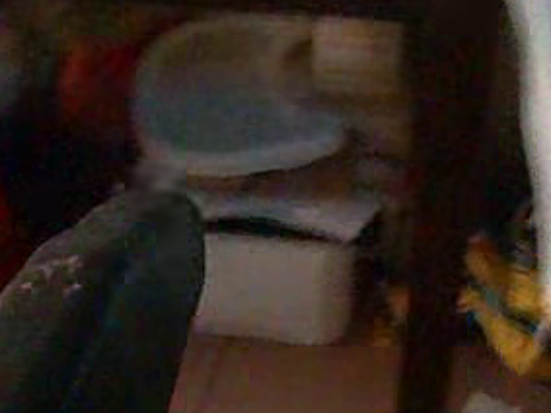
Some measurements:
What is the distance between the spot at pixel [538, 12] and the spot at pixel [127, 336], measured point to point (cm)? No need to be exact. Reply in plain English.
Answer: Approximately 40 cm.
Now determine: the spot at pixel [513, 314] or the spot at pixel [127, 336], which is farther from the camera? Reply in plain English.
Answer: That would be the spot at pixel [513, 314].
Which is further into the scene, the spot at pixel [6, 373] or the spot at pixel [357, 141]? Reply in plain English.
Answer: Probably the spot at pixel [357, 141].
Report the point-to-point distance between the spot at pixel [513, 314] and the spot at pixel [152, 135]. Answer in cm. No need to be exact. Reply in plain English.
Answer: Around 53 cm.
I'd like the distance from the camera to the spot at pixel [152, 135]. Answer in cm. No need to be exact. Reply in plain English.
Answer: I'd say 108 cm.
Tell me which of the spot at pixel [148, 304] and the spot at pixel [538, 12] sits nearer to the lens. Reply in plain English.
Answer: The spot at pixel [148, 304] is closer.
